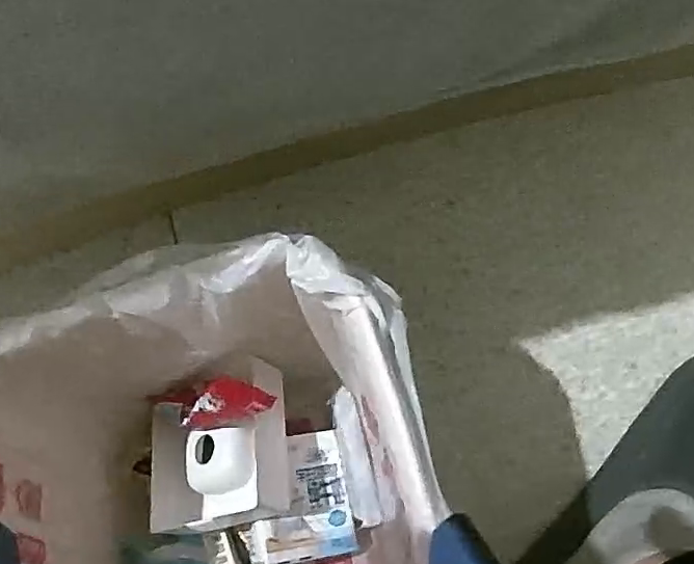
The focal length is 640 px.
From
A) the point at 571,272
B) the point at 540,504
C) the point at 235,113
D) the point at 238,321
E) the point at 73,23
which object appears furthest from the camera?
the point at 571,272

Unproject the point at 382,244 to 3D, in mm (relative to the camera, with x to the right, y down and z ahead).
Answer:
(27, -28, 477)

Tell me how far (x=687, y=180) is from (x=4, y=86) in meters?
0.491

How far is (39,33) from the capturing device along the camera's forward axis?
0.166 metres

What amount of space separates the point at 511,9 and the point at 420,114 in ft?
0.757

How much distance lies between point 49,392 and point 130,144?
0.482 ft

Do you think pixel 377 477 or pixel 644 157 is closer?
pixel 377 477

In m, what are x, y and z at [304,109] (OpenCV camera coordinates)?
(-0.017, -0.076, 0.275)

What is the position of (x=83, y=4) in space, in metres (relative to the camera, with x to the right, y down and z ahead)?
(-0.072, -0.083, 0.162)

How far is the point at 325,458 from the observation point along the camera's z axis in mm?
396

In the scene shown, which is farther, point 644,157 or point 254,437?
point 644,157

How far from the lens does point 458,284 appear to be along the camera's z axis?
0.467 m

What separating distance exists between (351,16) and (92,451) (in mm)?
307

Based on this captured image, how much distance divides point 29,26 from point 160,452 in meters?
0.303

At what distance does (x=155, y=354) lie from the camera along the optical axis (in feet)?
1.003

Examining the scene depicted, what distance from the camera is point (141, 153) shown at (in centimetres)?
26.4

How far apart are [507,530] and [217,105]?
34.4 centimetres

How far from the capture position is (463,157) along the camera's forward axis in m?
0.489

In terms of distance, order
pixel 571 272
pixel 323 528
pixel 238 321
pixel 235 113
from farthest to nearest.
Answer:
1. pixel 571 272
2. pixel 323 528
3. pixel 238 321
4. pixel 235 113

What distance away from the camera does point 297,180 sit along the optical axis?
1.621ft

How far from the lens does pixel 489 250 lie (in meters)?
0.471

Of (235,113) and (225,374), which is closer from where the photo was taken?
(235,113)

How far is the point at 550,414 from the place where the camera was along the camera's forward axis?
44.1 centimetres
